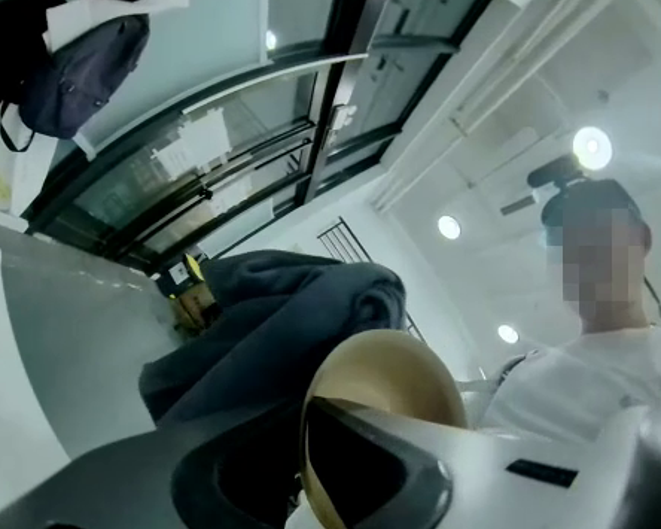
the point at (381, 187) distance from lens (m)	5.19
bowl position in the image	(396, 377)
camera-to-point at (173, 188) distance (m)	1.57
